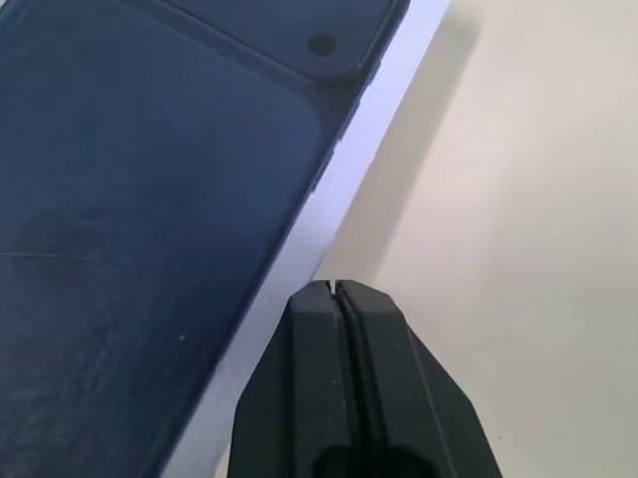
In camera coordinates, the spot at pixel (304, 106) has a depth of 10.5cm.
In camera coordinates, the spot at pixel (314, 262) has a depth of 9.8cm.
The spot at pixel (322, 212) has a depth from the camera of 10.0cm.
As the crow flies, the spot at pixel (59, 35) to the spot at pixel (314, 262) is 7.1cm.
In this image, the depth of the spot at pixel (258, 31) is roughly 10.7cm.
